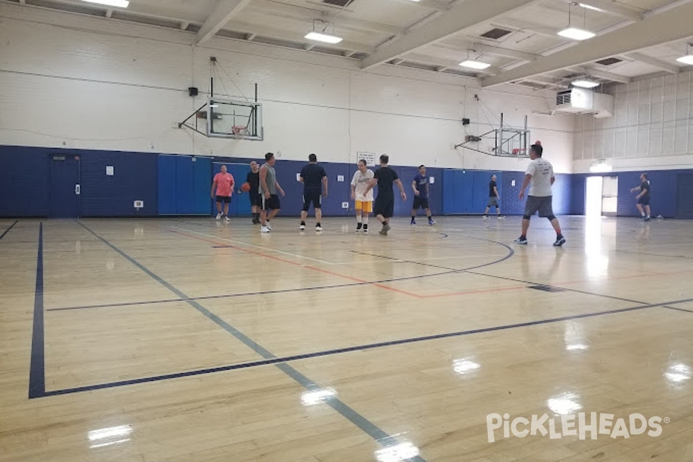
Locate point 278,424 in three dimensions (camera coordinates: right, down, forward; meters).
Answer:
(-0.25, 0.71, 1.89)

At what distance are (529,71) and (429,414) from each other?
23100 millimetres

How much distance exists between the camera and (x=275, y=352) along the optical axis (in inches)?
109

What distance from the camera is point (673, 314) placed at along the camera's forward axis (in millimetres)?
3787

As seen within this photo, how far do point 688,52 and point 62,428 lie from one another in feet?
84.7

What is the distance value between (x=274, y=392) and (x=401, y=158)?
73.3 feet

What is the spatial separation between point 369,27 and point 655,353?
713 inches

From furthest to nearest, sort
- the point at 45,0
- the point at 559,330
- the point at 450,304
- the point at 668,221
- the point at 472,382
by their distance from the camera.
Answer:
the point at 668,221, the point at 45,0, the point at 450,304, the point at 559,330, the point at 472,382

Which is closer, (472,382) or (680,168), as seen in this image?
(472,382)

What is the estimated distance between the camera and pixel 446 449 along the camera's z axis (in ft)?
5.63

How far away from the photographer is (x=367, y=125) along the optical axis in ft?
75.2

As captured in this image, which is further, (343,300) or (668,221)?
(668,221)

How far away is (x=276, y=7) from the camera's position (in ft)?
56.8

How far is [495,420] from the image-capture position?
76.8 inches

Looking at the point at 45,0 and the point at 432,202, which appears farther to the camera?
the point at 432,202

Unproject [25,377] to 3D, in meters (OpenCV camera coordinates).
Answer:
(-1.47, 0.67, 2.34)

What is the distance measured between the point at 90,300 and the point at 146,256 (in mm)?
3203

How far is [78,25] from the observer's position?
1739 centimetres

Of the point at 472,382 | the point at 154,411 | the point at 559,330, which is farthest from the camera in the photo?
the point at 559,330

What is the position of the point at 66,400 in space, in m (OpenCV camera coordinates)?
(-1.14, 0.69, 2.08)

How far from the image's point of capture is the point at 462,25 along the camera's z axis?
1644 cm

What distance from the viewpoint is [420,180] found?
1597 centimetres

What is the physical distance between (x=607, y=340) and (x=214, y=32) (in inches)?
680
